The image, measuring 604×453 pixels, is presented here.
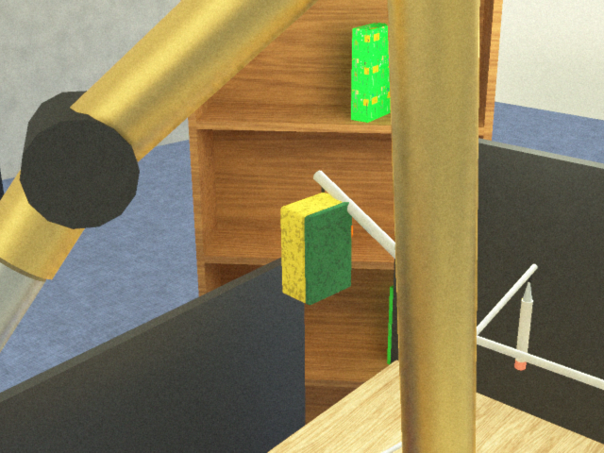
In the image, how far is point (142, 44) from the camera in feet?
1.507

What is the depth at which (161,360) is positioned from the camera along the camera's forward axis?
1270mm

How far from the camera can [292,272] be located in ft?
2.680

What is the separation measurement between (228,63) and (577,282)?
2.630 ft

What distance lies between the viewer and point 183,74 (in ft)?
1.480

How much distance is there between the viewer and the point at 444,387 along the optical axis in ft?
1.707

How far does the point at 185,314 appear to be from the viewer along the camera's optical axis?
4.215 feet

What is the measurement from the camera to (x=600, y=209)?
3.511 feet

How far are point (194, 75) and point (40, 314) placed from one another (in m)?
2.517

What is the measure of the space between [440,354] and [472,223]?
8.5 centimetres

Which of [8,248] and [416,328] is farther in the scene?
[416,328]

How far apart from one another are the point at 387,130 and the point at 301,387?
1.702ft

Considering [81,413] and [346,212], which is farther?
[81,413]

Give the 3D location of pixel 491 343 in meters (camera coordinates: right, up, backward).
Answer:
(0.166, -0.103, -0.734)

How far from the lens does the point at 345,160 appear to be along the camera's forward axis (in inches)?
71.83

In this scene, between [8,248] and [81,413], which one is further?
[81,413]

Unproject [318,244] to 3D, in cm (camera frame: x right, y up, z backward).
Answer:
(1.6, -1.7, -79.7)
